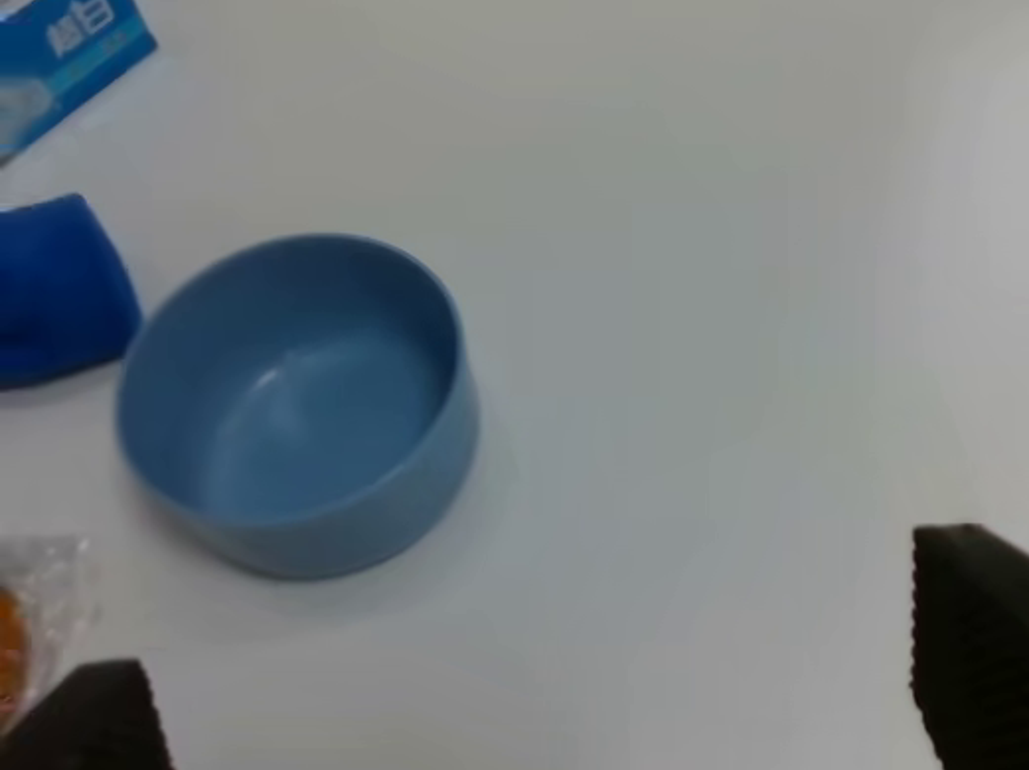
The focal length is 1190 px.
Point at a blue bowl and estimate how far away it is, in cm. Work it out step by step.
Location: (297, 405)
Endpoints: (245, 249), (353, 571)
Span in pixels = sqrt((353 - 245)^2 + (571 - 249)^2) = 340 px
Real span: about 11.3 cm
Distance = focal length * real span / span in pixels = 1190 * 11.3 / 340 = 39.5 cm
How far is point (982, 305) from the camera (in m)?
0.422
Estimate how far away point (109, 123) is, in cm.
52.2
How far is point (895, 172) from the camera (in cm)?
46.8
